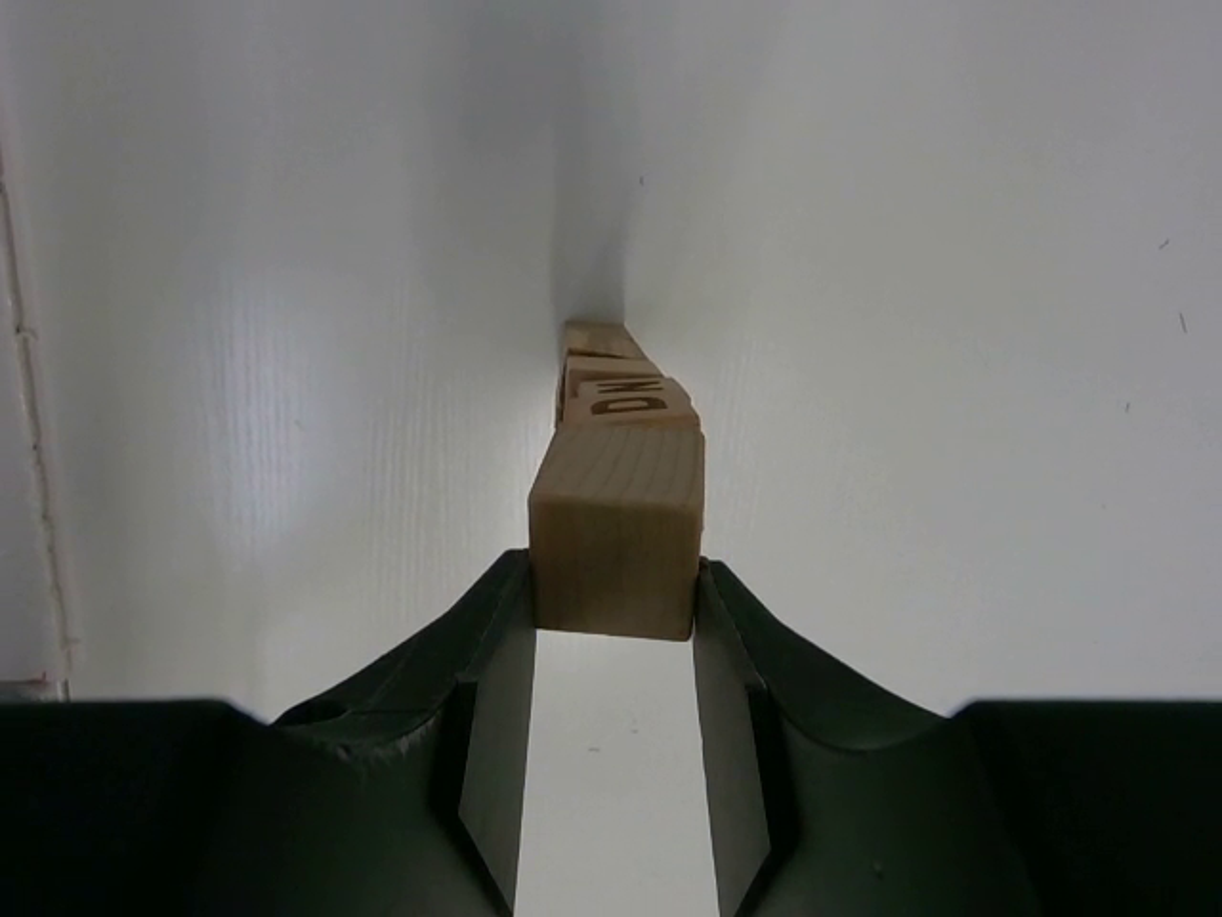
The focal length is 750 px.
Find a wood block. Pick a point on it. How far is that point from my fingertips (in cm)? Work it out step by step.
Where the fingertips would meet: at (610, 577), depth: about 14.9 cm
Wood block: at (617, 495), depth: about 12.8 cm
Forward = object depth - fingertip depth = 12.8 - 14.9 = -2.1 cm
Right of the fingertips: about 0.2 cm
Down from the fingertips: about -1.7 cm
Total distance = sqrt(forward^2 + right^2 + down^2) = sqrt((-2.1)^2 + 0.2^2 + (-1.7)^2) = 2.7 cm
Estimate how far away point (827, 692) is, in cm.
8.1
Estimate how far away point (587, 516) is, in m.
0.128
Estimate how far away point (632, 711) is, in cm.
43.5
